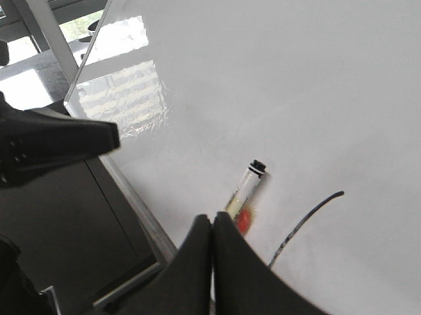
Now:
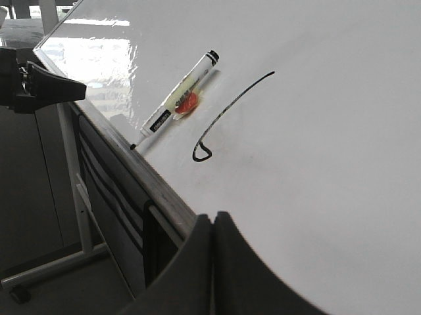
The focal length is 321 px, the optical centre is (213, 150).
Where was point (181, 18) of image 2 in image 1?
[209, 84]
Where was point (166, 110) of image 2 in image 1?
hidden
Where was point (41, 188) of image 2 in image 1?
[106, 220]
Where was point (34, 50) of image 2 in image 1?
[64, 103]
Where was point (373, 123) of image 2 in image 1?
out of view
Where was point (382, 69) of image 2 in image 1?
out of view
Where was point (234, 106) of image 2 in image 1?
[298, 236]
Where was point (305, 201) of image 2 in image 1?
out of view
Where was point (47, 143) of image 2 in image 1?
[101, 180]
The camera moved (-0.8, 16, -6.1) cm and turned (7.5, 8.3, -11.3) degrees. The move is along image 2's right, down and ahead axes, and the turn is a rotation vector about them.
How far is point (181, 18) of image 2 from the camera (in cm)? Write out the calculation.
In image 1: (209, 84)
Lens distortion: small
Without the rotation = (209, 84) rotated by (-7.5, -8.3, 11.3) degrees = (172, 122)
Shift in y = 122 - 18 = 104 px
Pixels from centre = 122 - 150 = -28 px
Depth = (focal length * move down - pixels from centre * move ahead) / shift = (321 * 16 - (-28) * (-6.1)) / 104 = (5136 - 170.8) / 104 = 4965.2 / 104 = 47.7 cm
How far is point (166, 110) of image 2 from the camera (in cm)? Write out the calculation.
In image 1: hidden, so can't triangulate
Depth: about 35.6 cm
